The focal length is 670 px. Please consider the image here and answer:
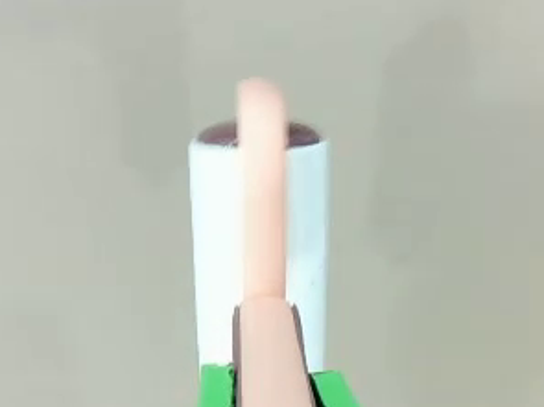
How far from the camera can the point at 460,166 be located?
41.1 cm

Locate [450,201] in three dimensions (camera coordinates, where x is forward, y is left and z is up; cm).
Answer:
(41.1, -11.2, 0.2)

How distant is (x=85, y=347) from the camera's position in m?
0.415

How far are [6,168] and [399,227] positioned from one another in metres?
0.259

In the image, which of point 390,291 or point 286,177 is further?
point 390,291

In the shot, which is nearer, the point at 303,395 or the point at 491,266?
the point at 303,395

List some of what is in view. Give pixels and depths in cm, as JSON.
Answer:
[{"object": "white drum", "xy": [222, 247], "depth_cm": 20.1}]

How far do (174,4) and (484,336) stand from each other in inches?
11.54

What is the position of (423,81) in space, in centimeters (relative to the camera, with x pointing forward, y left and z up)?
(41.2, -9.5, 7.8)

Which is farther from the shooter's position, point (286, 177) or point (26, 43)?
point (26, 43)

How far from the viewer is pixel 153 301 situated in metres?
0.415

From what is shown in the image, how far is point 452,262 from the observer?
1.345ft

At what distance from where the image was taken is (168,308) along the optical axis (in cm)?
41.4

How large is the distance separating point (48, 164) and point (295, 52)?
0.175 m

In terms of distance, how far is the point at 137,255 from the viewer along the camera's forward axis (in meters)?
0.416

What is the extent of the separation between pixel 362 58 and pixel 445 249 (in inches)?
5.20

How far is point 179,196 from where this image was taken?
0.416 meters

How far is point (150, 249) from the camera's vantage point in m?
0.415
